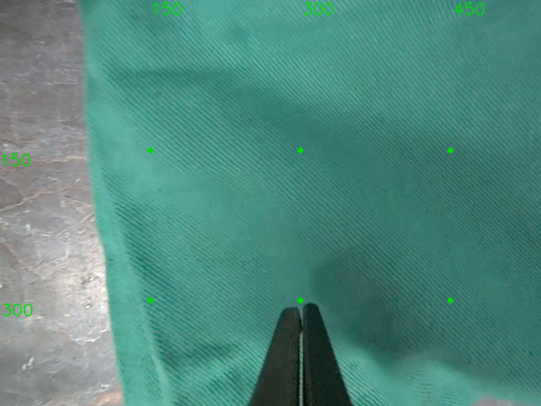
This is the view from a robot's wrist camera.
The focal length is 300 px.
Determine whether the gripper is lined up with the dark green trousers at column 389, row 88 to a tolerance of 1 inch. No
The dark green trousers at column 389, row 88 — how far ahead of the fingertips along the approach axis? 1.8 inches
